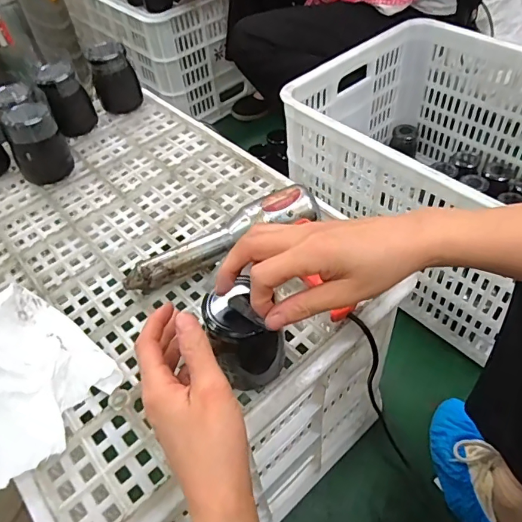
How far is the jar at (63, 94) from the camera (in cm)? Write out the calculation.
Opposite edges: (47, 63), (84, 135)
Real size ≈ 11.7 cm
Size in pixels = √((84 − 47)² + (135 − 63)²) = 81 px
Focal length ≈ 450 px
Depth = focal length × real size ÷ size in pixels = 450 × 11.7 ÷ 81 = 65.0 cm
